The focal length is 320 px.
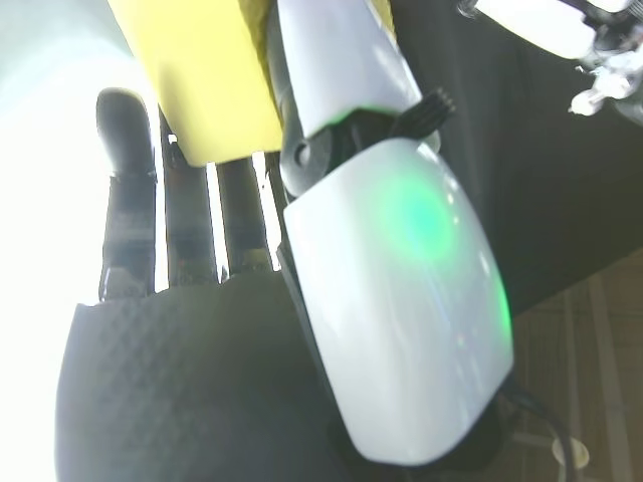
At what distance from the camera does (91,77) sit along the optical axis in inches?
10.52

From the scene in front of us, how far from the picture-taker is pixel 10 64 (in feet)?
0.754

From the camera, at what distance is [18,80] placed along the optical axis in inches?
9.19

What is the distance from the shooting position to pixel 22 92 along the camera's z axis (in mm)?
235

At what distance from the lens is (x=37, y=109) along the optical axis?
242mm

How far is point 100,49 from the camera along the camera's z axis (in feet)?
0.893

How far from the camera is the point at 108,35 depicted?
274 mm
